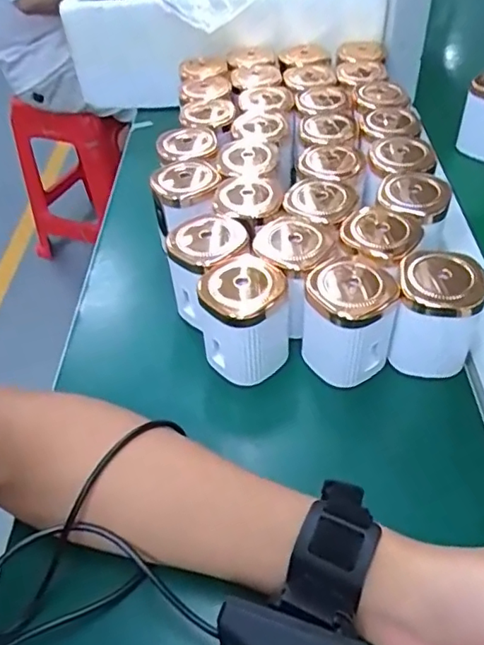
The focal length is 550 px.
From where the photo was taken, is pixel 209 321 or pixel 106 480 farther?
pixel 209 321

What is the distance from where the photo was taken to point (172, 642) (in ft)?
0.968

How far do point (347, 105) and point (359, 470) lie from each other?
349 millimetres

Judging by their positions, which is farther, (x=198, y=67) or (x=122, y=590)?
(x=198, y=67)

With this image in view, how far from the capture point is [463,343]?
37.9cm

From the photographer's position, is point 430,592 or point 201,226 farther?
point 201,226

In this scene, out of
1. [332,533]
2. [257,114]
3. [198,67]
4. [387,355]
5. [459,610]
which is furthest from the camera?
[198,67]

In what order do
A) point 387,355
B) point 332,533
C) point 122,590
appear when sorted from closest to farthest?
1. point 332,533
2. point 122,590
3. point 387,355

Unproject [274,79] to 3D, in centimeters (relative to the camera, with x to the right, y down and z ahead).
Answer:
(3.4, -25.4, 57.2)

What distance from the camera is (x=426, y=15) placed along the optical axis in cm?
59.6

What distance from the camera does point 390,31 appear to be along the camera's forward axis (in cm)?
61.5

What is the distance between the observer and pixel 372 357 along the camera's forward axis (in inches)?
15.00

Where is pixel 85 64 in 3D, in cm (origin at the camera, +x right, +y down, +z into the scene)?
(-21.6, -35.8, 75.9)

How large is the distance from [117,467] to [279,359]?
0.496ft

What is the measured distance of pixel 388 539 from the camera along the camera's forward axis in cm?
26.5

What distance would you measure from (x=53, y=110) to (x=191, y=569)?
124.4 cm

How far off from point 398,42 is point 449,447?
1.542 feet

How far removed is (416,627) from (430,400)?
179 mm

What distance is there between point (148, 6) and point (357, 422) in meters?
0.532

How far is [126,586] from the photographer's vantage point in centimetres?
30.2

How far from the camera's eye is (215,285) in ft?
1.253

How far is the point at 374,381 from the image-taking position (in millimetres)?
399

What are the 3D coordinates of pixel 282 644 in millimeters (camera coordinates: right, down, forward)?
(18, 141, 242)
